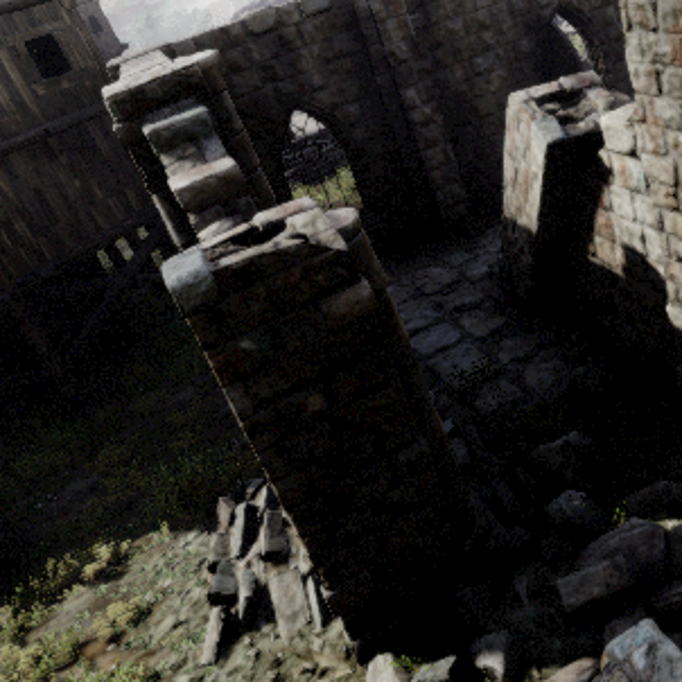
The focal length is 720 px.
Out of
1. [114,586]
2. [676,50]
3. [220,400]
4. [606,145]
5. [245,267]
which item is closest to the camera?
[245,267]

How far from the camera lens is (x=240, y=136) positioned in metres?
10.6

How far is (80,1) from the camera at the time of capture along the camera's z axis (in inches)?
1521

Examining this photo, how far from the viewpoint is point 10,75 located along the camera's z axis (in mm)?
16677

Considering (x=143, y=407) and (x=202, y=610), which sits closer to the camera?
(x=202, y=610)

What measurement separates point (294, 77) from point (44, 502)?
958cm

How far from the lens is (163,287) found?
24.8m

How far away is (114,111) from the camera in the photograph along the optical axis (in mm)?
9625

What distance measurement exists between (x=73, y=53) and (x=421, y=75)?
846cm

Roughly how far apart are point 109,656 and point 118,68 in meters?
9.93

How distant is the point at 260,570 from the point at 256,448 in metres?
3.74

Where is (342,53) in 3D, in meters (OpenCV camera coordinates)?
(0.05, -6.18, 14.84)

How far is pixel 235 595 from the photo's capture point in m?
9.19

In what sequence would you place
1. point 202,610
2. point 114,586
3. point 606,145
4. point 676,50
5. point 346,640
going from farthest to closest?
point 114,586 > point 202,610 > point 606,145 > point 346,640 > point 676,50

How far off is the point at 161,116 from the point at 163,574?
6141mm

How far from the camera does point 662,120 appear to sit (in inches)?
271

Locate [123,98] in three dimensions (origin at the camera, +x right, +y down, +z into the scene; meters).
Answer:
(-2.82, -3.25, 9.58)

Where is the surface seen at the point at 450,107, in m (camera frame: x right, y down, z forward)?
(2.55, -5.45, 15.97)

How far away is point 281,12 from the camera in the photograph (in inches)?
559

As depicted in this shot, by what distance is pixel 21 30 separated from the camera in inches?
654

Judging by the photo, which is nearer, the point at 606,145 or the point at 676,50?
the point at 676,50

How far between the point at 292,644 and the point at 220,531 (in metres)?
2.95
